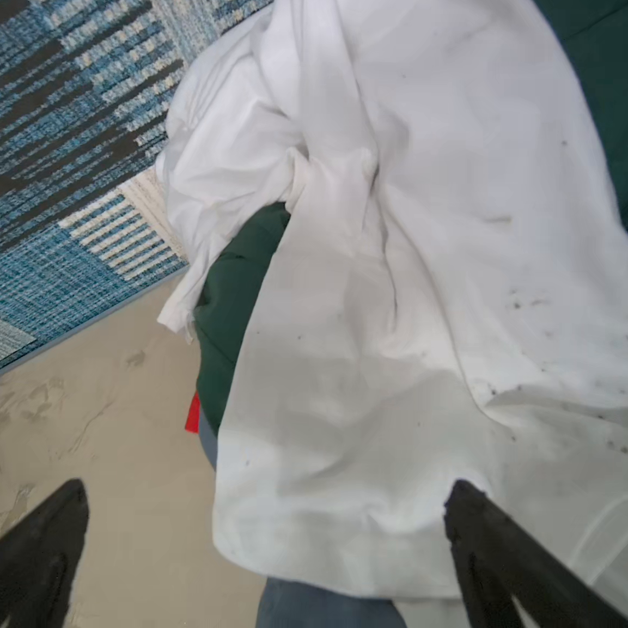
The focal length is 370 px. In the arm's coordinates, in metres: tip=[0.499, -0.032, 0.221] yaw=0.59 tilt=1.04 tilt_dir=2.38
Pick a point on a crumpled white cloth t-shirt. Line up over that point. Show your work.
Crumpled white cloth t-shirt: at (402, 269)
Going straight down, the gripper lands at: (335, 518)
Offset right in the picture ≈ 0.052 m
Offset up in the picture ≈ 0.126 m
Picture right, in the arm's axes = (cos(yaw), sin(yaw)) = (cos(0.59), sin(0.59)) = (0.831, 0.556)
Picture up, in the arm's axes = (-sin(yaw), cos(yaw)) = (-0.556, 0.831)
Move = offset right × picture right + offset up × picture up = 0.052 × (0.831, 0.556) + 0.126 × (-0.556, 0.831) = (-0.027, 0.134) m
Goal = tip + move = (0.499, -0.032) + (-0.027, 0.134) = (0.472, 0.102) m
Distance to move = √((-0.027)² + 0.134²) = 0.137 m
Already lined up (within 0.02 m)? 0.137 ≥ 0.02, so no
